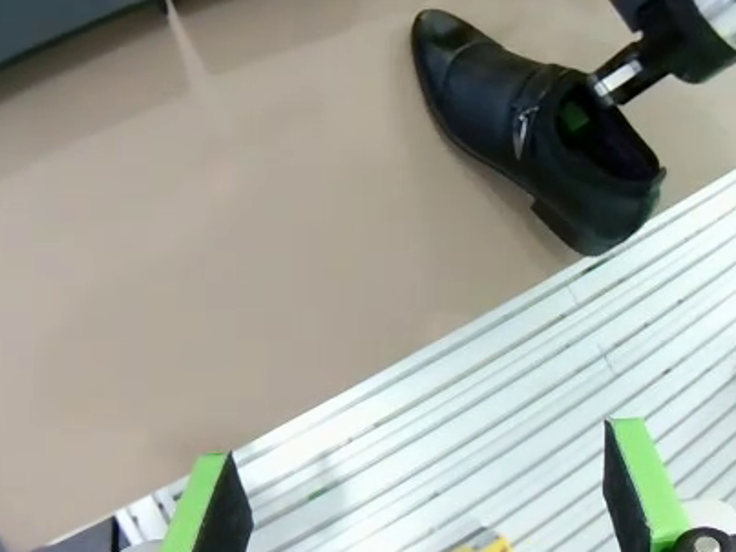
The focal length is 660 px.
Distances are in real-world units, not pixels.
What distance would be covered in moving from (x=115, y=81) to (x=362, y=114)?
0.712 feet

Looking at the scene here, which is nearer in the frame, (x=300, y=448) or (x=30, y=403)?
(x=30, y=403)

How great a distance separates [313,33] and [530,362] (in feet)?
1.313

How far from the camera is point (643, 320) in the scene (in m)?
0.724

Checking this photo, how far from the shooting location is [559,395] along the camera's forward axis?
688 mm

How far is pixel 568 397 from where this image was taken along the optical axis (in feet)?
2.262

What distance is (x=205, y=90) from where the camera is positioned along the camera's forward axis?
54.0cm

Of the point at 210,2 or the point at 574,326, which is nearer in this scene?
the point at 210,2

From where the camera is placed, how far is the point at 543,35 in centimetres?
61.5

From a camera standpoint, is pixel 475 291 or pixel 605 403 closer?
pixel 475 291

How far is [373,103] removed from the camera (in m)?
0.566

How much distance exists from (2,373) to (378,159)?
1.169 feet

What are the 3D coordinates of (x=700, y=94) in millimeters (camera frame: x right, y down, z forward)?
(359, -198, 641)

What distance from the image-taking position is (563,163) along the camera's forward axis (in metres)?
0.484

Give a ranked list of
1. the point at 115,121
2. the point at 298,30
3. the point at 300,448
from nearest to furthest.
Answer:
the point at 115,121 → the point at 298,30 → the point at 300,448

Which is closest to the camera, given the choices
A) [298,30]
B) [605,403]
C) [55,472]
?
[55,472]

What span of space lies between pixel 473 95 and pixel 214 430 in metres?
0.334

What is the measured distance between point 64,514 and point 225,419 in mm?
151

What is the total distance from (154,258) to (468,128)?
0.274 meters

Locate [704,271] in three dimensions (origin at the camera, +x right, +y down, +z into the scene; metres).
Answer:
(0.416, -0.004, 0.753)

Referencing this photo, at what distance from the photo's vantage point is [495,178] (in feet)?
1.876

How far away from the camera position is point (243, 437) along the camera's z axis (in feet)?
1.614

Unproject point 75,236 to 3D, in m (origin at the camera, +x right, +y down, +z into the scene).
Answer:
(-0.234, -0.030, 0.497)
